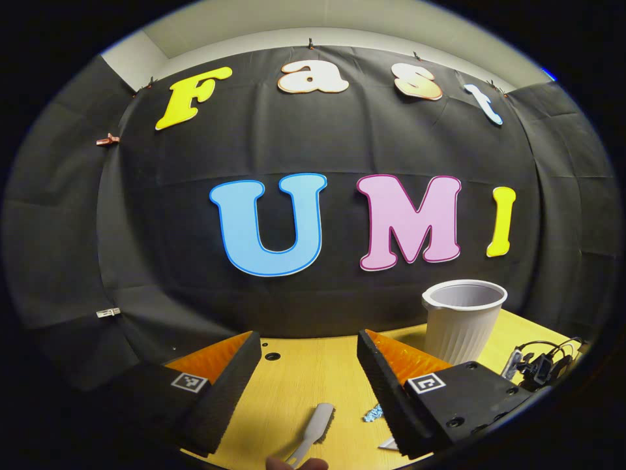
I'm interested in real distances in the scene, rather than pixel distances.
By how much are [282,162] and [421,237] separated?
45.7 centimetres

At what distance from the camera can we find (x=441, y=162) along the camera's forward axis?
20.70 inches

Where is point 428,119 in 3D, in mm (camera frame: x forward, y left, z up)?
(514, -381, 434)

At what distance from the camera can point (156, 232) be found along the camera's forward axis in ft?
1.731

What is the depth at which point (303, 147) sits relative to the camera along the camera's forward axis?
51.8cm

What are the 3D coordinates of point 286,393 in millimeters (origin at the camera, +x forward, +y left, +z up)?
(382, 65, -455)

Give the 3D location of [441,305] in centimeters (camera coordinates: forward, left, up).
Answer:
(37.3, -28.3, -17.5)

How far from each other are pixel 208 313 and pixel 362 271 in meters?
0.519

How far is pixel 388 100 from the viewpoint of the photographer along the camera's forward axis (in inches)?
19.96

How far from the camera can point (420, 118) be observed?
513mm

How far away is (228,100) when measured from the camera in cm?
50.1

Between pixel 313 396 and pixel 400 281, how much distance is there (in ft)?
1.467

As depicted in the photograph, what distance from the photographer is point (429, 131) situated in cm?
51.7

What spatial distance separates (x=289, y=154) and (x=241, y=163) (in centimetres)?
13.3

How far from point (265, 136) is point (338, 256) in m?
0.432

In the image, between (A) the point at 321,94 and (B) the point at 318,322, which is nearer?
(A) the point at 321,94

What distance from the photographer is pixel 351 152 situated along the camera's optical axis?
521 millimetres

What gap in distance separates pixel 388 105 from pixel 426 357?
71.0 centimetres

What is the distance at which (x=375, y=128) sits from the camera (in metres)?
0.515
